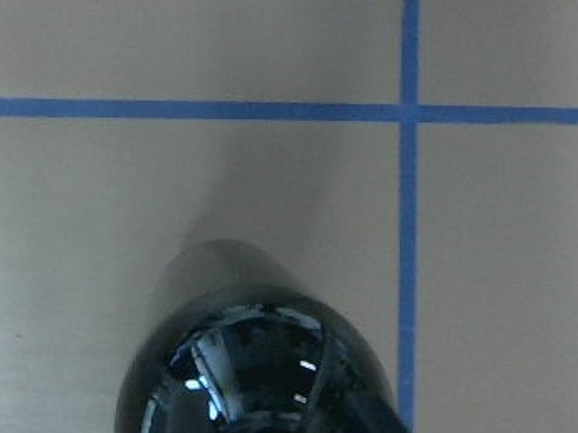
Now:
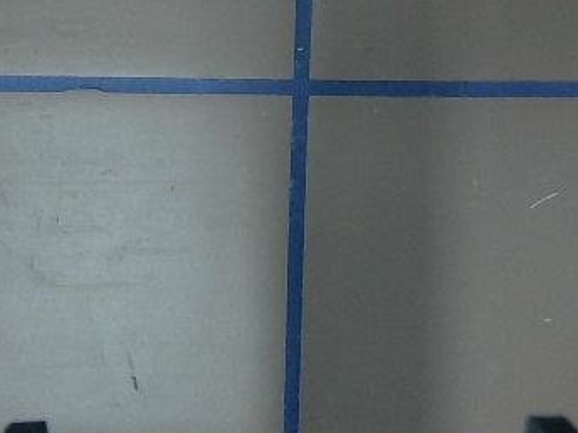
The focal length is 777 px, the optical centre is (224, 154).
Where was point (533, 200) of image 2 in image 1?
out of view
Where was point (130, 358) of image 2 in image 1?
out of view
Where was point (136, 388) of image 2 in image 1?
out of view
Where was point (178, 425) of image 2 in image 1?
out of view
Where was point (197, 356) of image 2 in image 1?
out of view
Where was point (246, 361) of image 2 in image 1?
out of view
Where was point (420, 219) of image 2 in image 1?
out of view
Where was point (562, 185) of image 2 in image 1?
out of view
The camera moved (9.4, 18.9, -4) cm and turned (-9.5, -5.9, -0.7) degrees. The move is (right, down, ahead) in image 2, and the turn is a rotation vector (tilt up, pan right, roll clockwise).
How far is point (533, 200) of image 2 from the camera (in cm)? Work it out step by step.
Match in image 1: out of view, so can't triangulate
Estimated depth: about 48.8 cm
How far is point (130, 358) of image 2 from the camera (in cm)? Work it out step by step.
Match in image 1: out of view, so can't triangulate
Estimated depth: about 50.6 cm
